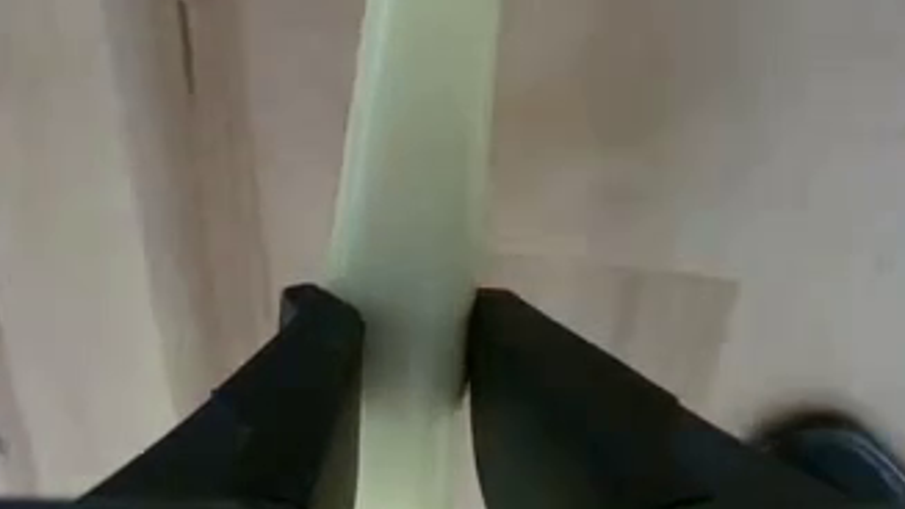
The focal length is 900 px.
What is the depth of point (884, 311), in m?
0.118
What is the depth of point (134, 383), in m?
0.160
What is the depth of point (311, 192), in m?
0.129
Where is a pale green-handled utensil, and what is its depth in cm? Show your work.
Pixel: (405, 258)
Endpoints: (351, 127), (488, 142)
Size in pixels = sqrt((488 - 351)**2 + (142 - 127)**2) = 138 px
Physical size ~ 1.5 cm
Distance = focal length * physical size / size in pixels = 900 * 1.5 / 138 = 9.8 cm
